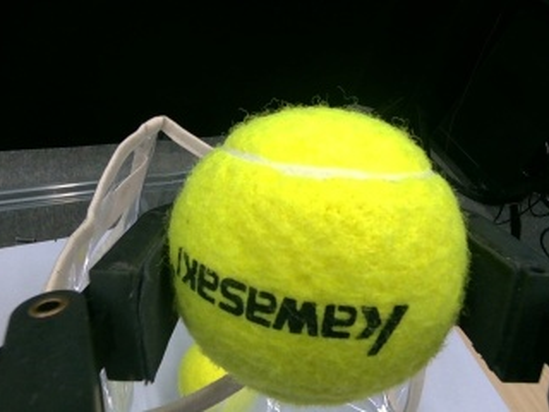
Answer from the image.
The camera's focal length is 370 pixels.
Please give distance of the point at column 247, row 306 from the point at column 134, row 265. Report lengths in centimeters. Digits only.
2.3

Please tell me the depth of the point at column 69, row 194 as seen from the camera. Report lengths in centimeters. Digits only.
124.0

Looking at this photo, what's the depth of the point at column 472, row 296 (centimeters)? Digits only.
8.3

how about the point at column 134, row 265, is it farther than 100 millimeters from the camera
No

